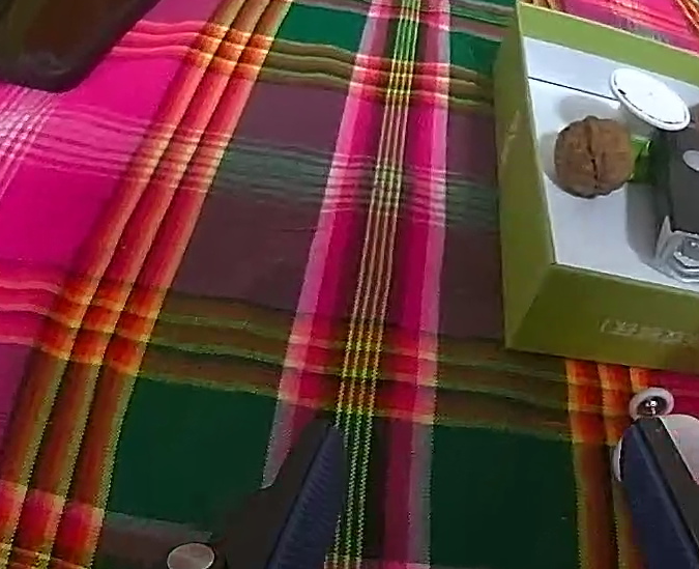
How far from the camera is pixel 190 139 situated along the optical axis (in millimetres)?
210

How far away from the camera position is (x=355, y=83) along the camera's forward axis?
0.789 feet

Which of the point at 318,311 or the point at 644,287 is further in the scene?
the point at 318,311

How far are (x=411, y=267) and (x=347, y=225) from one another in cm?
2.4

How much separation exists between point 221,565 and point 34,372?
0.095m

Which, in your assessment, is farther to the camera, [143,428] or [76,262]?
[76,262]

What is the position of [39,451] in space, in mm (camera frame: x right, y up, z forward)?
(-76, -39, 137)

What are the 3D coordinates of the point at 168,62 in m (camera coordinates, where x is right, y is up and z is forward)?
(-0.074, 0.084, 0.233)

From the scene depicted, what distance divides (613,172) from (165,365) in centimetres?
15.1

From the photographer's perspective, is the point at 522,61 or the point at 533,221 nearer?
the point at 533,221

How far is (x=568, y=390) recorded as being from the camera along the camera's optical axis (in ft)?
0.532

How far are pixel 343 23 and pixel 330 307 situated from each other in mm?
157

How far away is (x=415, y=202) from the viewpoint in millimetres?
199

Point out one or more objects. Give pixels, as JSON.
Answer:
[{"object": "white round knob", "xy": [694, 449]}]

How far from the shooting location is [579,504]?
142 millimetres

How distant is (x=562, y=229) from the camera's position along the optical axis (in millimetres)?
200

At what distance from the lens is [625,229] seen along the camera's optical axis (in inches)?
8.02

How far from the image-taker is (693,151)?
20.3cm
